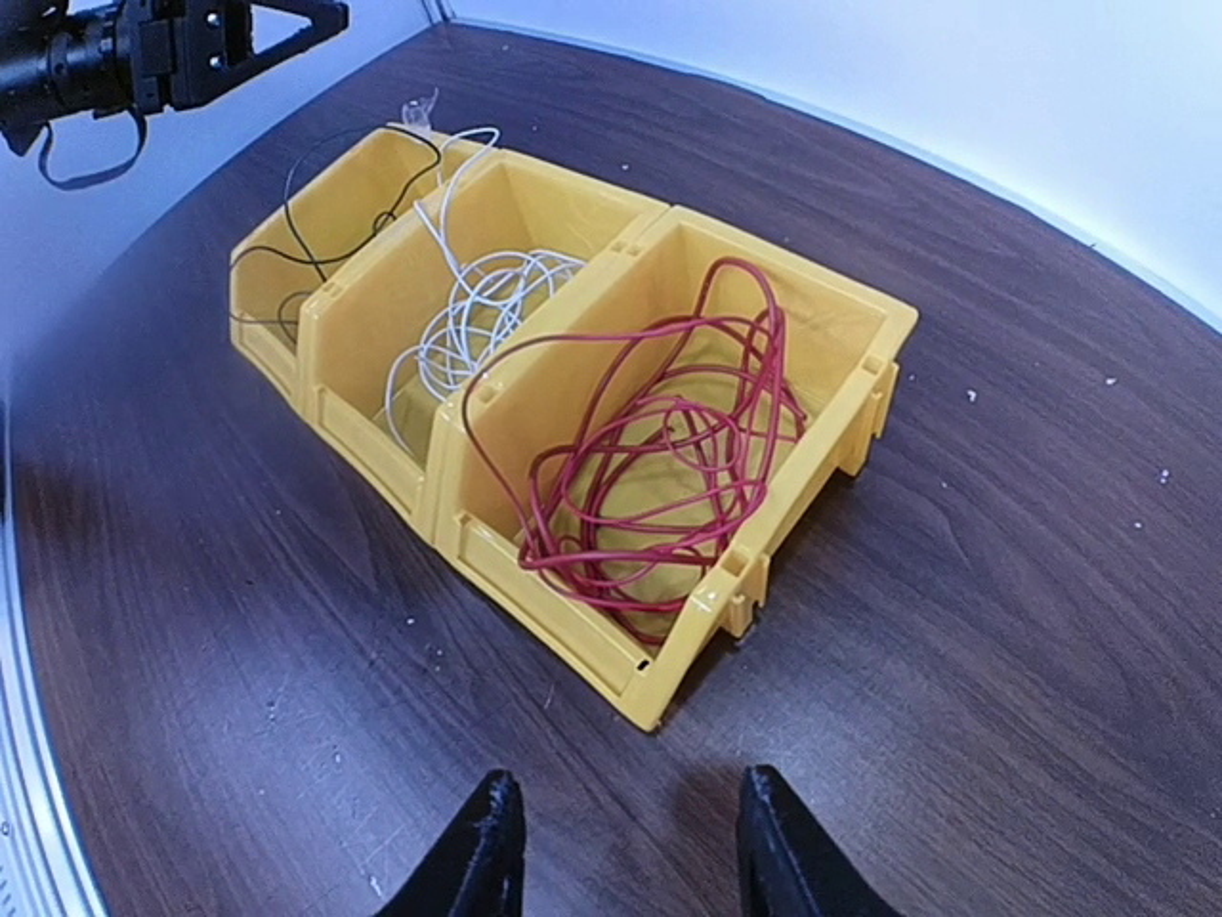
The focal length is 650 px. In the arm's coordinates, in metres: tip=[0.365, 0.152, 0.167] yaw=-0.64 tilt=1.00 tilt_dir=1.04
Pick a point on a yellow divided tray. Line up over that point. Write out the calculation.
Yellow divided tray: pixel (646, 253)
Where the gripper would land: (700, 814)
Error right in the picture ≈ -0.003 m
Error up in the picture ≈ 0.210 m
Picture right, in the arm's axes = (cos(yaw), sin(yaw)) = (cos(-0.64), sin(-0.64)) = (0.802, -0.597)
Picture up, in the arm's axes = (-sin(yaw), cos(yaw)) = (0.597, 0.802)
Move = error right × picture right + error up × picture up = -0.003 × (0.802, -0.597) + 0.210 × (0.597, 0.802) = (0.123, 0.170) m
Target = tip + move = (0.365, 0.152) + (0.123, 0.170) = (0.488, 0.322) m
Distance to move = √(0.123² + 0.170²) = 0.210 m
Lined up to begin with (within 0.02 m)? 0.210 ≥ 0.02, so no
